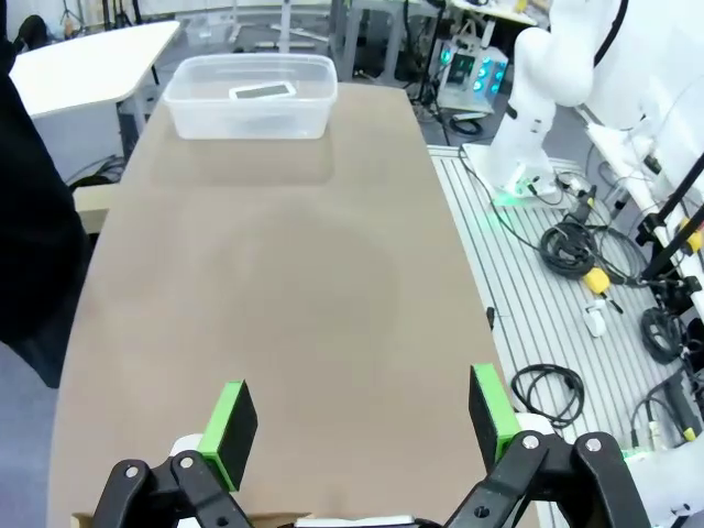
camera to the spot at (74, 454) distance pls 0.36 m.
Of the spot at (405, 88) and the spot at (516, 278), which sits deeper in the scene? The spot at (405, 88).
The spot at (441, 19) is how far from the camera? 2.12 m.
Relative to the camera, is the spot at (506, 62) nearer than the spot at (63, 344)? No.
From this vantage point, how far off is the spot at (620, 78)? 2.36 m.
